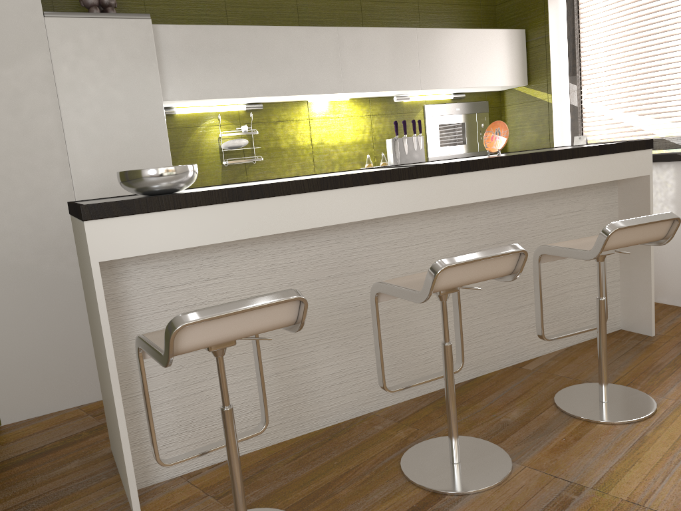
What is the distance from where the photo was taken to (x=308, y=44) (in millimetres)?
3838

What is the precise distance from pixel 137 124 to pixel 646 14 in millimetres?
3420

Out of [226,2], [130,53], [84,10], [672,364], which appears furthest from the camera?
[226,2]

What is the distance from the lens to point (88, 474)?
2.48m

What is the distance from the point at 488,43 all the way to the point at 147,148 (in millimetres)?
2735

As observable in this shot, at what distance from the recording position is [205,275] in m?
2.36

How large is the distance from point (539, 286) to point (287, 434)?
130 cm

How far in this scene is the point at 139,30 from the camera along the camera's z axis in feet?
10.6

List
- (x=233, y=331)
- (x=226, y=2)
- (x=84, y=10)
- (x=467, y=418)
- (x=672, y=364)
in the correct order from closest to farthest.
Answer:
(x=233, y=331) → (x=467, y=418) → (x=672, y=364) → (x=84, y=10) → (x=226, y=2)

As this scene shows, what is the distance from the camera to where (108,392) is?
87.5 inches

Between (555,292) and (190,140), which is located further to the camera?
(190,140)

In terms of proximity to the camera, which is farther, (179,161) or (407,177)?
(179,161)

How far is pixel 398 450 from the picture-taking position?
95.4 inches

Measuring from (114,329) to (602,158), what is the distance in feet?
8.26

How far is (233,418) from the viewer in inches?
71.0

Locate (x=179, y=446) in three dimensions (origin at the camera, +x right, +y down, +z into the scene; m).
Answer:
(-0.65, 0.77, 2.38)

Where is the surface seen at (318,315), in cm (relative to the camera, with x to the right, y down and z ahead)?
(-10, 26, 262)

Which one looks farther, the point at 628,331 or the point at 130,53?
the point at 628,331

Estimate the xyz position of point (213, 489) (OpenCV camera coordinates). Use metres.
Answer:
(-0.49, 0.90, 2.27)

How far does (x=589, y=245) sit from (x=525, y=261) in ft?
1.93

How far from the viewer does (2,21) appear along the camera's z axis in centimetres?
292

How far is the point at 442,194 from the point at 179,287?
120cm

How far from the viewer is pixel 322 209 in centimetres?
235
